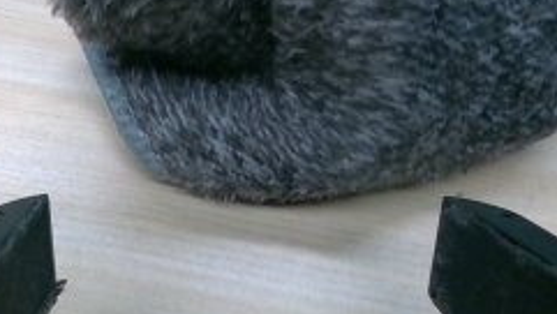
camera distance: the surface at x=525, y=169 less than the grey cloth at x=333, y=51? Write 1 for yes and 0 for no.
0
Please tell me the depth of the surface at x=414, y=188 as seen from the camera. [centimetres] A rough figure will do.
Roughly 14 cm.
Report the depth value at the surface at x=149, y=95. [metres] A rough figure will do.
Depth: 0.12 m.
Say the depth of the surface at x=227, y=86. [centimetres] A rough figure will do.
Maybe 14 cm.
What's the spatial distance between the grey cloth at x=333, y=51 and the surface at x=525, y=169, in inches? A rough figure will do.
Roughly 3 in in a straight line.
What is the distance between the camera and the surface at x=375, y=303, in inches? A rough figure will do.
Looks like 5 in.
